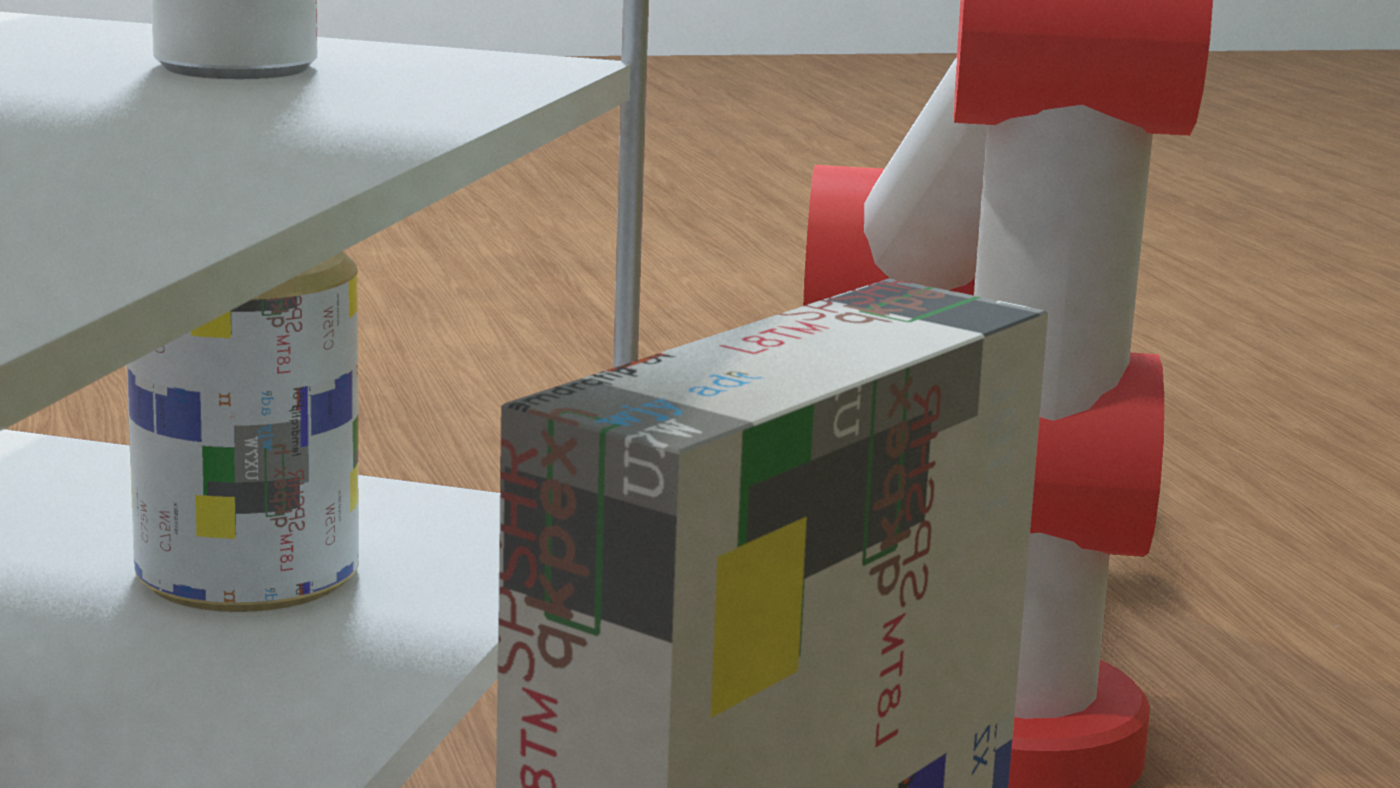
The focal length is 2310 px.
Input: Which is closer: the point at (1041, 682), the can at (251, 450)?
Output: the can at (251, 450)
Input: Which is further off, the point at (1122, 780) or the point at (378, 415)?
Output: the point at (378, 415)
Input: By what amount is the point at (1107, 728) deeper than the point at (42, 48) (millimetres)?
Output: 238 mm
